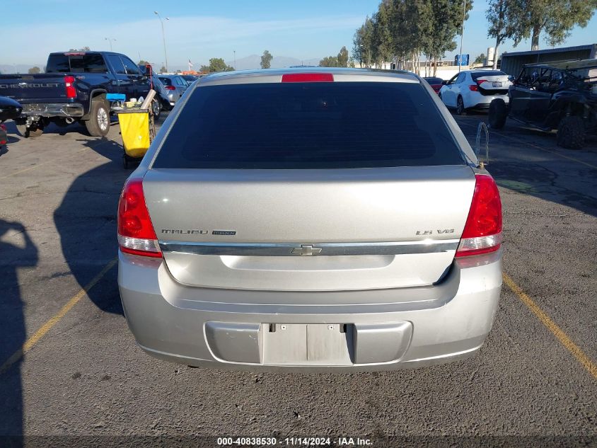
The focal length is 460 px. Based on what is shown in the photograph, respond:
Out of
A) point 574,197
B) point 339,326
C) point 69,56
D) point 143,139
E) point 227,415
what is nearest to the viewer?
point 339,326

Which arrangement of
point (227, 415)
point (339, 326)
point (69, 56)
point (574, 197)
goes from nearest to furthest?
point (339, 326), point (227, 415), point (574, 197), point (69, 56)

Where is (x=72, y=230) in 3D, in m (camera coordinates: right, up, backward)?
(-2.70, -0.08, -5.46)

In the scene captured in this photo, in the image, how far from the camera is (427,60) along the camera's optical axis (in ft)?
175

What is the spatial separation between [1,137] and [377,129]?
7.88 metres

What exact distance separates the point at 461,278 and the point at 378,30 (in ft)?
206

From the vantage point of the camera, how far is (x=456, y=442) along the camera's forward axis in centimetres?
227

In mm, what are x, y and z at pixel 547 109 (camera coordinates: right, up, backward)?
(5862, 2701, -10793)

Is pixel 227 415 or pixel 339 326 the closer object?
pixel 339 326

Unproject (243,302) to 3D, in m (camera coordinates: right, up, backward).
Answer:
(-0.25, -0.36, -2.10)

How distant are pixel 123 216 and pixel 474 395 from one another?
2.15 meters

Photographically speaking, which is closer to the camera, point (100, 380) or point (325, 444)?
point (325, 444)

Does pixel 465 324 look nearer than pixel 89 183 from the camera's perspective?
Yes

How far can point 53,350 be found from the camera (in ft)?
10.1

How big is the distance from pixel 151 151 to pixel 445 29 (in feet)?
152

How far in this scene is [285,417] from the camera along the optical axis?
8.08ft

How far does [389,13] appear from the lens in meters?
51.7

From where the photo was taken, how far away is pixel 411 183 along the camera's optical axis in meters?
2.07

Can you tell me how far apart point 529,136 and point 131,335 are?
1241cm

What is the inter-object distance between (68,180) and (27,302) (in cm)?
487

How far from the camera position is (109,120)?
13.0 metres

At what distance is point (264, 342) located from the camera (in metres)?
2.12

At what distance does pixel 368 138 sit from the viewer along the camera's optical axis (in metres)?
2.40
